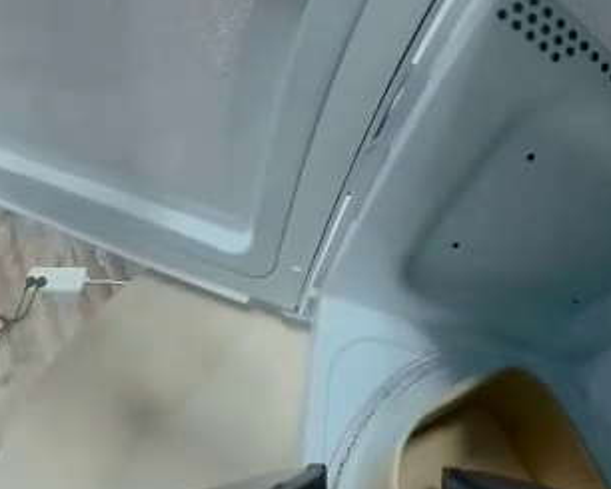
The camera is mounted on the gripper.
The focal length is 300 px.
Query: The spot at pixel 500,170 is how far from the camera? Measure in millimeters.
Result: about 133 millimeters
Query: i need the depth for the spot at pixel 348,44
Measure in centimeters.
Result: about 10.6 centimeters
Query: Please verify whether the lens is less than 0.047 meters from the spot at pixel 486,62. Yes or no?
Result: no
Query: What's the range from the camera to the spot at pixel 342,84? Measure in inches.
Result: about 4.5 inches
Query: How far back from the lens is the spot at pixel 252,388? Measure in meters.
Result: about 0.186 meters
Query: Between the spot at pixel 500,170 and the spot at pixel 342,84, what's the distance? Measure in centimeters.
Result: about 8.6 centimeters
